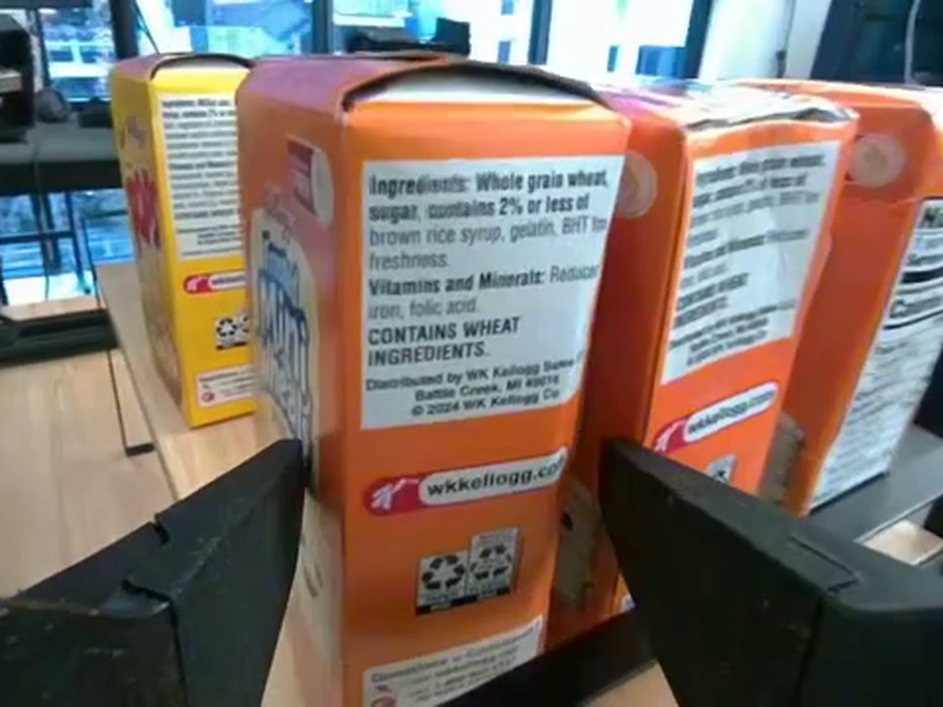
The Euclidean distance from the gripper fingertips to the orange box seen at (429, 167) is 5 centimetres.
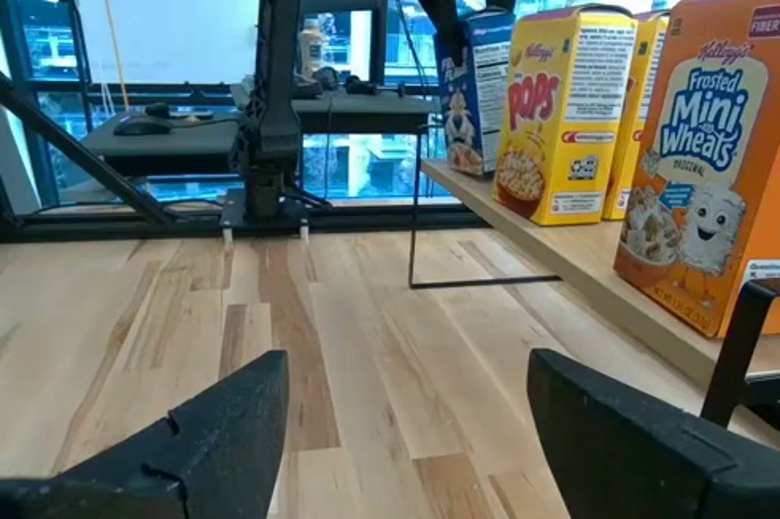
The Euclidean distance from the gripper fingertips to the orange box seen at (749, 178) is 15 centimetres.
